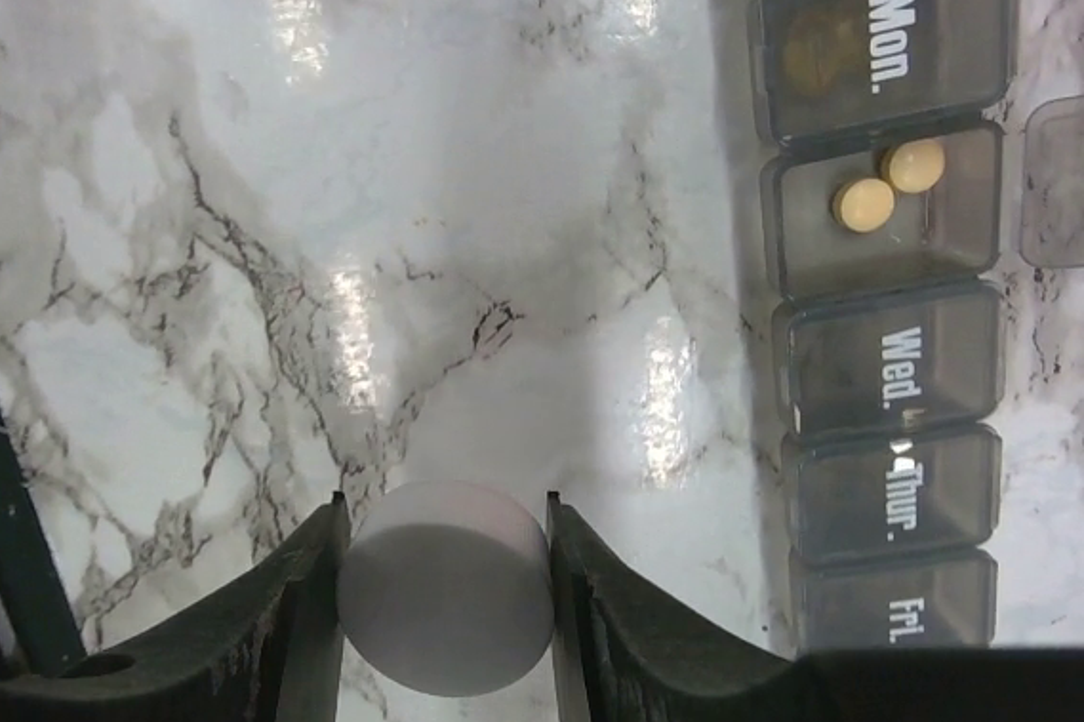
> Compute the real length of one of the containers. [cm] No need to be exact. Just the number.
4
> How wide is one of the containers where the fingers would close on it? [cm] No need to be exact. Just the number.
3
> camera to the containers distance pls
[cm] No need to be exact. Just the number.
14
